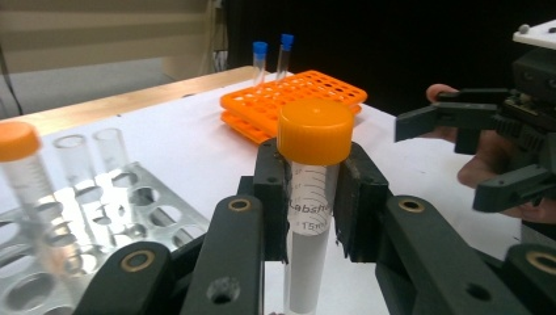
Of the spot at pixel (550, 168) and the spot at pixel (397, 139), the more remote from the camera is the spot at pixel (397, 139).
From the lens, the spot at pixel (268, 57) is about 58.8 inches away.
In camera coordinates, the spot at pixel (409, 280) has a depth of 2.7 inches.
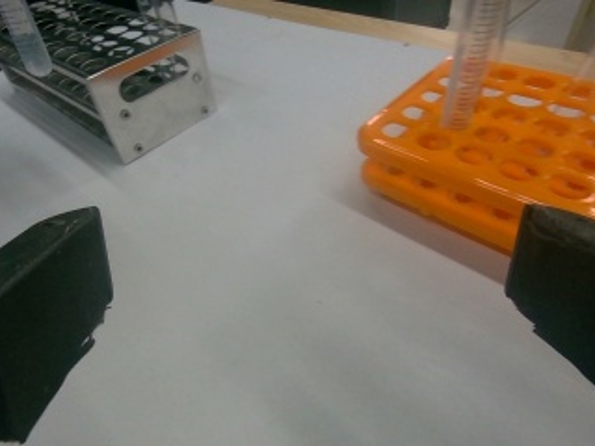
From the lens, the spot at pixel (114, 52) is about 11.6 inches away.
In camera coordinates, the spot at pixel (12, 175) has a depth of 12.7 inches.
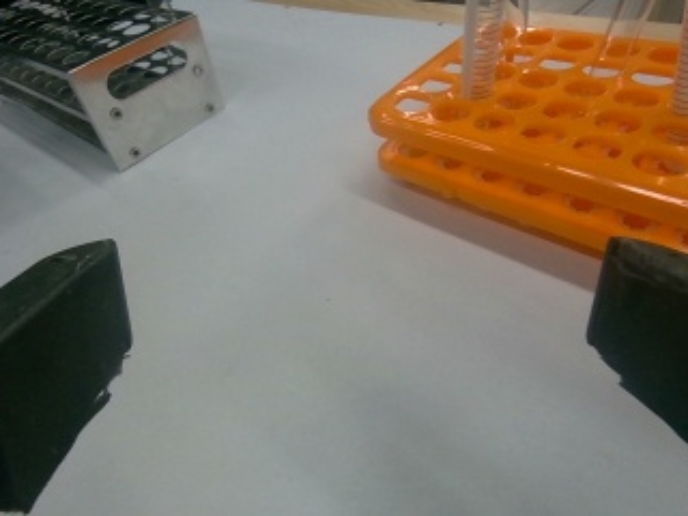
From the lens, the spot at pixel (366, 46) is about 16.6 inches away.
In camera coordinates, the spot at pixel (179, 306) has a depth of 9.0 inches.
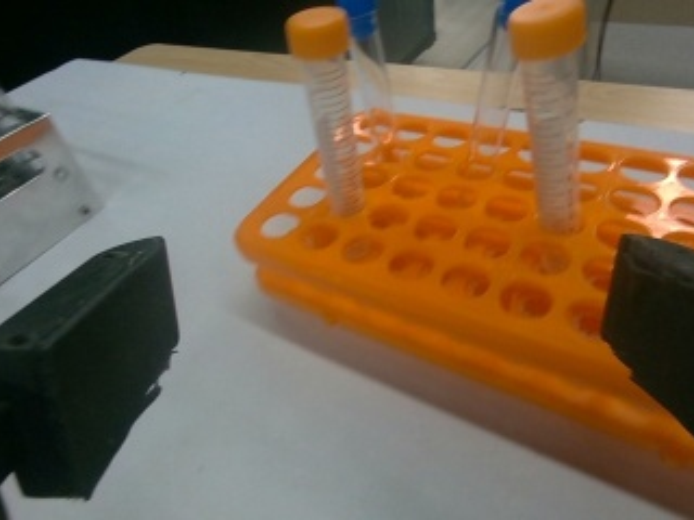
From the lens, the spot at pixel (545, 490) is about 6.5 inches away.
In camera coordinates, the spot at pixel (413, 479) has a depth of 6.9 inches.
